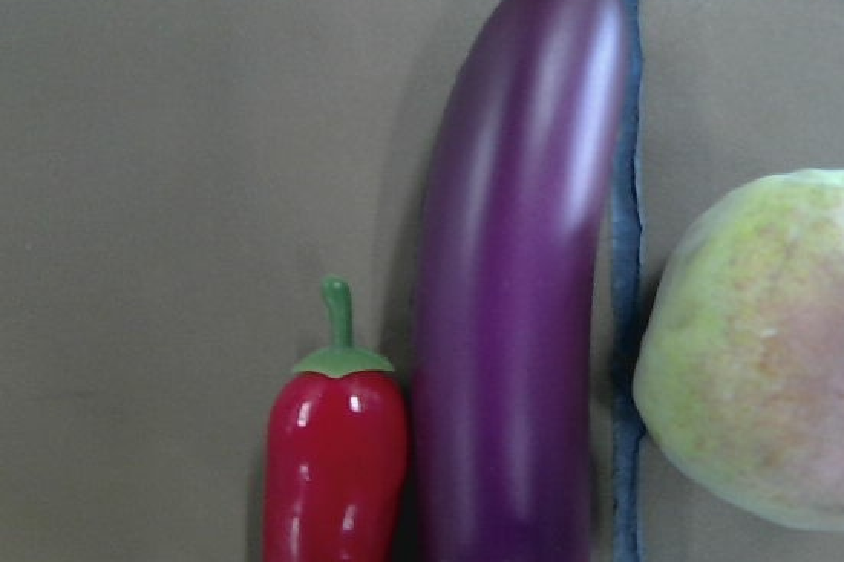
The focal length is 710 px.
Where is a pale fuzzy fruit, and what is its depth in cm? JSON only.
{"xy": [808, 375], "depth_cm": 12.9}
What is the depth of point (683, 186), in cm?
19.5
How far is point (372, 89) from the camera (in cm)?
19.0
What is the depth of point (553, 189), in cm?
15.7
